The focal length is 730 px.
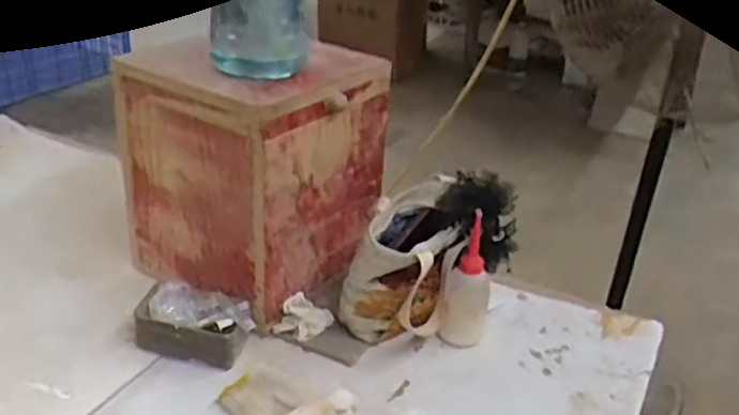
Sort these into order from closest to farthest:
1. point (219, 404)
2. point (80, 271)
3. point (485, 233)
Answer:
point (219, 404), point (485, 233), point (80, 271)

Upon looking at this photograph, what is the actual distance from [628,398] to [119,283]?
0.714m

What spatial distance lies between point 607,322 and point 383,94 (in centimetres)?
42.6

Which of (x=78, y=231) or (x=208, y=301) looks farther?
(x=78, y=231)

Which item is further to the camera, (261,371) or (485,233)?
(485,233)

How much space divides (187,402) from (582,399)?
449 mm

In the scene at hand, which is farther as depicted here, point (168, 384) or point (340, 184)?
point (340, 184)

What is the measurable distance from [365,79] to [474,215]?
21.3cm

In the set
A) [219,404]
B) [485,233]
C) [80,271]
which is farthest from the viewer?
[80,271]

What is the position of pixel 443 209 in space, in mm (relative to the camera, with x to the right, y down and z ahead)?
(94, 2, 925)

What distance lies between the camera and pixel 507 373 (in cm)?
89.3

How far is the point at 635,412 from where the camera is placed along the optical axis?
0.809 meters

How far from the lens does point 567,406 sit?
0.831 meters

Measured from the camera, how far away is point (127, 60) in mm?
895

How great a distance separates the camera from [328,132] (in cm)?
89.1

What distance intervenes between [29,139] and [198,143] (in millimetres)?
656

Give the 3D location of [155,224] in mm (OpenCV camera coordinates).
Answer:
(-281, 22, 960)

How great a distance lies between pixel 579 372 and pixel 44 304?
0.722 m

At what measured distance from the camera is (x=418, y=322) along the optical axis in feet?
3.071

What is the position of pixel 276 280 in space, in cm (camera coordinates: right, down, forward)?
(-11.5, 9.1, 90.5)

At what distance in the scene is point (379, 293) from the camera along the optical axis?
90.4cm

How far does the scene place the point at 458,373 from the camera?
0.890 metres

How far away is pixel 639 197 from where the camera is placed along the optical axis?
158.5cm
